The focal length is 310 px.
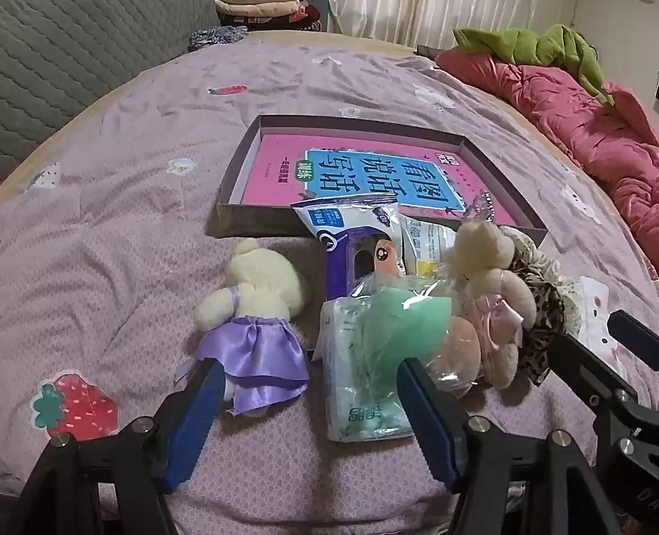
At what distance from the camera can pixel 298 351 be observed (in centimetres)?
16.0

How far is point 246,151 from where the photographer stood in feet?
1.029

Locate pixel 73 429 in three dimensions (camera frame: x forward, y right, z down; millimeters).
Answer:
(124, -163, 103)

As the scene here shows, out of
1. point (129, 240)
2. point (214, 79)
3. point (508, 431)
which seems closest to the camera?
point (508, 431)

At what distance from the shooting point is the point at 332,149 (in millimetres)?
370

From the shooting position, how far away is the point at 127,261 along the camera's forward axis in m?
0.200

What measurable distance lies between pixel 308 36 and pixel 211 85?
107.4 cm

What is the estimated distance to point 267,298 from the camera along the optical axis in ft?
0.561

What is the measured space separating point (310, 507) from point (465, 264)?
6.64 inches

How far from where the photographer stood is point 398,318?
135 millimetres

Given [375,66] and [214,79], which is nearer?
[214,79]

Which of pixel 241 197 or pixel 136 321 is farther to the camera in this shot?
pixel 241 197

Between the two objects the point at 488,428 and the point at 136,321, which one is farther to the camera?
the point at 136,321

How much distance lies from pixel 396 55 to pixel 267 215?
3.902ft

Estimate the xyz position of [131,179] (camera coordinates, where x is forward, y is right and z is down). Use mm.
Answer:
(265, -206, -96)

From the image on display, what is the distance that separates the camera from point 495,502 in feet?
0.145

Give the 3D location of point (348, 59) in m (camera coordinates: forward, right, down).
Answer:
(0.748, 0.063, -0.611)

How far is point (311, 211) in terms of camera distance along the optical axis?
0.193m

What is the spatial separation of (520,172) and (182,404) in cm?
52.1

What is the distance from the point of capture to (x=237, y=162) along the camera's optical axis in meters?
0.282

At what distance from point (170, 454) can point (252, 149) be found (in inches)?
13.21

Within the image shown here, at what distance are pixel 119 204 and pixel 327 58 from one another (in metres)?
0.704

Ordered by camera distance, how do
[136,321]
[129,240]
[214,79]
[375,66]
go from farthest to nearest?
[375,66] → [214,79] → [129,240] → [136,321]
